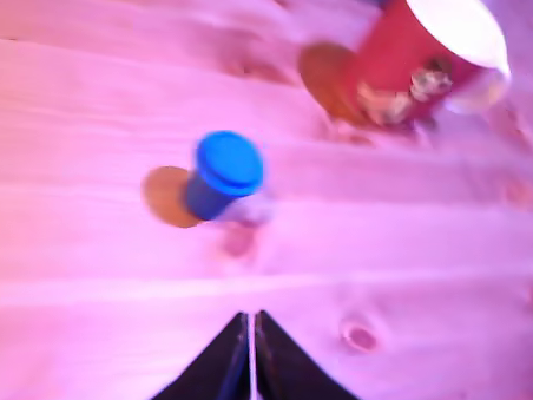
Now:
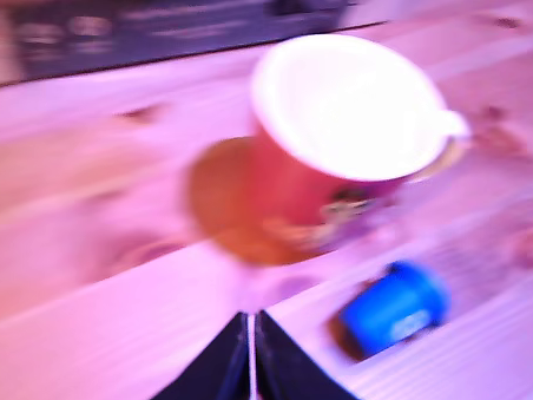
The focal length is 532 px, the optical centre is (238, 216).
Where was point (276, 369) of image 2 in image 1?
on the gripper
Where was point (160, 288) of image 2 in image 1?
[276, 101]
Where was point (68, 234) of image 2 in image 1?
[223, 44]
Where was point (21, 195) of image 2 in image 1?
[197, 8]
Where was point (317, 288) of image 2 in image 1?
[375, 149]
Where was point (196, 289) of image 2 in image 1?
[298, 112]
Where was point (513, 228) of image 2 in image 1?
[507, 178]
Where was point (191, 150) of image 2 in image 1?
[310, 36]
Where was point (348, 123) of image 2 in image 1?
[444, 29]
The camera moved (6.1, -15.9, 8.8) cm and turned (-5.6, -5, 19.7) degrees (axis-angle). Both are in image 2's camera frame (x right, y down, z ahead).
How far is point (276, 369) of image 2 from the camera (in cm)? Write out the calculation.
In image 1: it moves with the camera, so can't triangulate
Depth by eye ≈ 9.9 cm
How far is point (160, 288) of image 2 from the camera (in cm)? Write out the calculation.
In image 1: (276, 101)
Lens distortion: small
Without the rotation = (276, 101) rotated by (5.6, 5, -19.7) degrees = (272, 31)
Disparity in y = 31 − 288 = -257 px
Pixels from centre = 31 − 216 = -185 px
Depth = (focal length × move down − pixels from centre × move ahead) / disparity = (532 × (-15.9) − (-185) × 8.8) / (-257) = (-8458.8 − (-1628)) / (-257) = -6830.8 / (-257) = 26.6 cm
